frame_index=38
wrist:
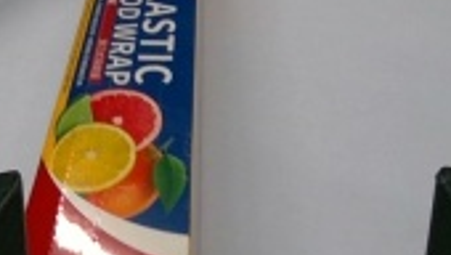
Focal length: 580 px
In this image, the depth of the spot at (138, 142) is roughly 19.4 centimetres.
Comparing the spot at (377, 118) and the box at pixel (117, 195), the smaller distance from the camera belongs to the box at pixel (117, 195).
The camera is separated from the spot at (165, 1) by 26.2 centimetres.
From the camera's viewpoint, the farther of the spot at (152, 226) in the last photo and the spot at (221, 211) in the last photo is the spot at (221, 211) in the last photo.
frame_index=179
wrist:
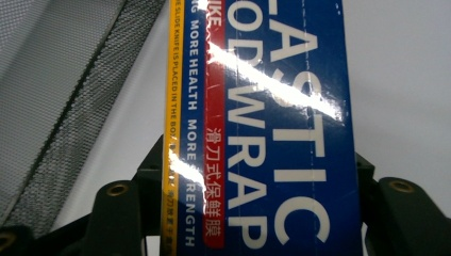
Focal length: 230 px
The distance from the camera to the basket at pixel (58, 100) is 24.6 centimetres.
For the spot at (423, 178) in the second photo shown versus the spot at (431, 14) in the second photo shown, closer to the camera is the spot at (423, 178) in the second photo shown.
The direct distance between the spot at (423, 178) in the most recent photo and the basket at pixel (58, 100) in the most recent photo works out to 35.3 centimetres.
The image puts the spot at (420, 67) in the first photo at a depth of 31.9 centimetres.
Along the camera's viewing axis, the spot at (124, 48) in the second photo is 21.3 centimetres out.
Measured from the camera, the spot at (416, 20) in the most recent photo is 21.6 centimetres away.
